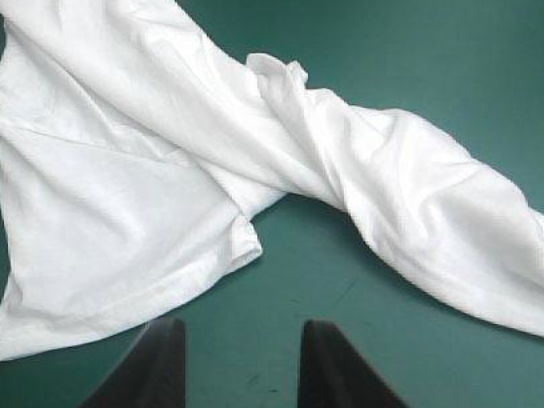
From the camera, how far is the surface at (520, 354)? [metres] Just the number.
0.399

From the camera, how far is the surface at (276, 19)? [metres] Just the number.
0.507

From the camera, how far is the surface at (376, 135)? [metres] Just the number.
0.449

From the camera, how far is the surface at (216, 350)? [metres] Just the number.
0.402

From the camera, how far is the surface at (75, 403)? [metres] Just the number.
0.390

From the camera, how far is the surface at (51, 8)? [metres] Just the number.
0.503

